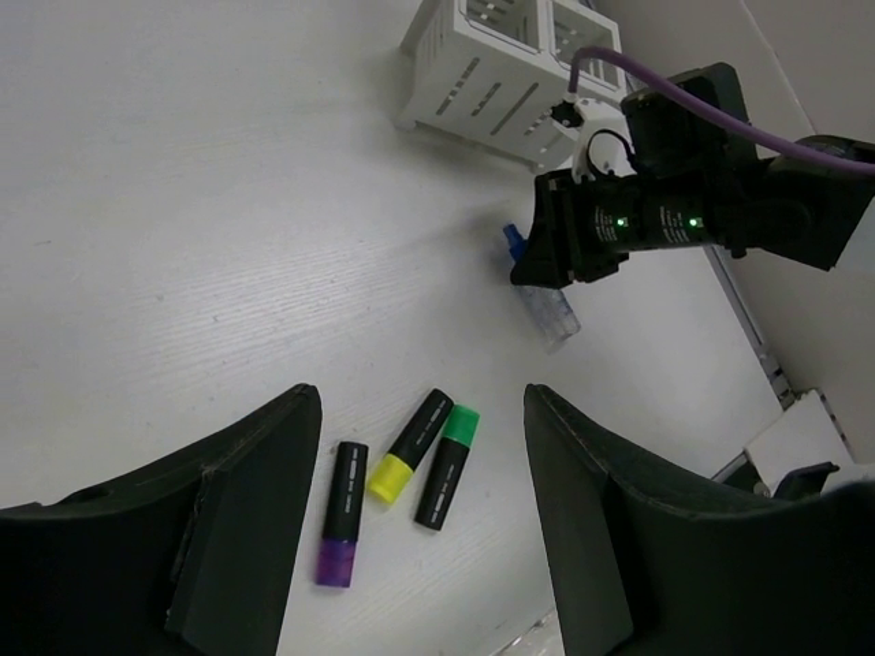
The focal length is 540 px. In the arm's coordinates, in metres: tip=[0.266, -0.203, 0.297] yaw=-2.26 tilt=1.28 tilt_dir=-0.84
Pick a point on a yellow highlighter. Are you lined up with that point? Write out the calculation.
Yellow highlighter: at (399, 463)
Going straight down, the gripper lands at: (264, 481)
Gap right in the image ≈ 0.100 m
Gap up in the image ≈ 0.015 m
Image right, in the arm's axes = (cos(yaw), sin(yaw)) = (cos(-2.26), sin(-2.26)) = (-0.636, -0.772)
Image up, in the arm's axes = (-sin(yaw), cos(yaw)) = (0.772, -0.636)
Move = gap right · image right + gap up · image up = 0.100 · (-0.636, -0.772) + 0.015 · (0.772, -0.636) = (-0.052, -0.087) m
Goal = tip + move = (0.266, -0.203) + (-0.052, -0.087) = (0.214, -0.290) m
Length of the move = √((-0.052)² + (-0.087)²) = 0.101 m
Lined up (within 0.02 m)? 0.101 ≥ 0.02, so no
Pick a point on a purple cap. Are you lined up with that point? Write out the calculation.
Purple cap: at (335, 552)
Going straight down, the gripper lands at: (264, 481)
Gap right in the image ≈ 0.052 m
Gap up in the image ≈ -0.049 m
Image right, in the arm's axes = (cos(yaw), sin(yaw)) = (cos(-2.26), sin(-2.26)) = (-0.636, -0.772)
Image up, in the arm's axes = (-sin(yaw), cos(yaw)) = (0.772, -0.636)
Move = gap right · image right + gap up · image up = 0.052 · (-0.636, -0.772) + (-0.049) · (0.772, -0.636) = (-0.071, -0.009) m
Goal = tip + move = (0.266, -0.203) + (-0.071, -0.009) = (0.195, -0.212) m
Length of the move = √((-0.071)² + (-0.009)²) = 0.072 m
Lined up (within 0.02 m)? 0.072 ≥ 0.02, so no
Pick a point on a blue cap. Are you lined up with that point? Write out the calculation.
Blue cap: at (517, 245)
Going straight down, the gripper lands at: (264, 481)
Gap right in the image ≈ 0.217 m
Gap up in the image ≈ 0.234 m
Image right, in the arm's axes = (cos(yaw), sin(yaw)) = (cos(-2.26), sin(-2.26)) = (-0.636, -0.772)
Image up, in the arm's axes = (-sin(yaw), cos(yaw)) = (0.772, -0.636)
Move = gap right · image right + gap up · image up = 0.217 · (-0.636, -0.772) + 0.234 · (0.772, -0.636) = (0.043, -0.316) m
Goal = tip + move = (0.266, -0.203) + (0.043, -0.316) = (0.309, -0.519) m
Length of the move = √(0.043² + (-0.316)²) = 0.319 m
Lined up (within 0.02 m)? 0.319 ≥ 0.02, so no
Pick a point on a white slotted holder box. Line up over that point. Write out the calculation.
White slotted holder box: at (490, 58)
Going straight down, the gripper lands at: (264, 481)
Gap right in the image ≈ 0.131 m
Gap up in the image ≈ 0.343 m
Image right, in the arm's axes = (cos(yaw), sin(yaw)) = (cos(-2.26), sin(-2.26)) = (-0.636, -0.772)
Image up, in the arm's axes = (-sin(yaw), cos(yaw)) = (0.772, -0.636)
Move = gap right · image right + gap up · image up = 0.131 · (-0.636, -0.772) + 0.343 · (0.772, -0.636) = (0.181, -0.319) m
Goal = tip + move = (0.266, -0.203) + (0.181, -0.319) = (0.447, -0.522) m
Length of the move = √(0.181² + (-0.319)²) = 0.367 m
Lined up already (within 0.02 m)? 0.367 ≥ 0.02, so no
